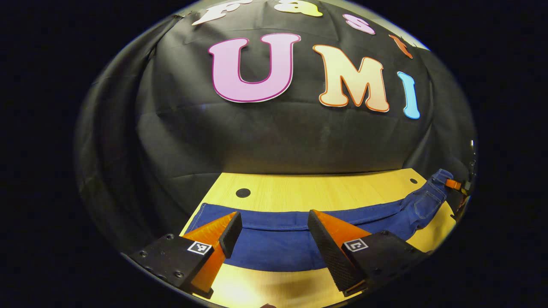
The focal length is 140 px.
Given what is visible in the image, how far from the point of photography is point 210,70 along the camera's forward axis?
32.7cm

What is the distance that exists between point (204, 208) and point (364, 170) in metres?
0.656

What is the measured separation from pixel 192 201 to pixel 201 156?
365mm

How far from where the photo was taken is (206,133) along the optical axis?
45.2cm

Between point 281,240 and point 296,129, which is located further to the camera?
point 296,129

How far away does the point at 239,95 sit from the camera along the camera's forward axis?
375 mm

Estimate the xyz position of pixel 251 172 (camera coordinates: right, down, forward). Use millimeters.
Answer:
(-87, 70, 541)

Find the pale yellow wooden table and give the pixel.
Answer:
(321, 192)

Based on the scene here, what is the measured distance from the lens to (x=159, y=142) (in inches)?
18.31

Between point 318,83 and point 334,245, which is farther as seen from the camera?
point 318,83

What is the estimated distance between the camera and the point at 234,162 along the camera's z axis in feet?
1.697

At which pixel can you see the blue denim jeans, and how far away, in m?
[295, 240], 0.263 m

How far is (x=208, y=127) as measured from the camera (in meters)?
0.438

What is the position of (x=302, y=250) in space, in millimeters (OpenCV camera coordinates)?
(64, 235, 233)

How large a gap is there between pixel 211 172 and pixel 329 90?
577 mm

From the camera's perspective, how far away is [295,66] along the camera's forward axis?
31.6 centimetres

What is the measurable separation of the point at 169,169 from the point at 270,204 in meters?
0.532

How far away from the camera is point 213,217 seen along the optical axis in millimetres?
337

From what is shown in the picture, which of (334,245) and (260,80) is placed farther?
(260,80)
